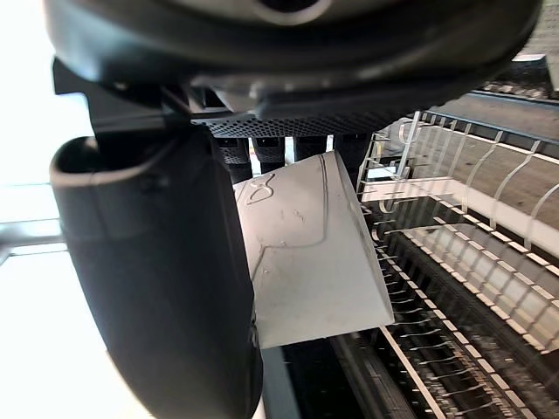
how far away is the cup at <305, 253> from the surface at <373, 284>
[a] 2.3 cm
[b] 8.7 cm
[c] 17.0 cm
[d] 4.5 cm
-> a
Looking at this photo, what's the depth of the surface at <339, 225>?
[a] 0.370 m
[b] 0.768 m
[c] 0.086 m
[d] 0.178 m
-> c
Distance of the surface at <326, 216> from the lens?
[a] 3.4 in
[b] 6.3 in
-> a
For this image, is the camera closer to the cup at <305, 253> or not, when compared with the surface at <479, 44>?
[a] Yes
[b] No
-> b
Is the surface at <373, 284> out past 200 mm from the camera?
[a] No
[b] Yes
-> a
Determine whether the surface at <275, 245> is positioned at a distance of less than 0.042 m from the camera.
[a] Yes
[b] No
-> b
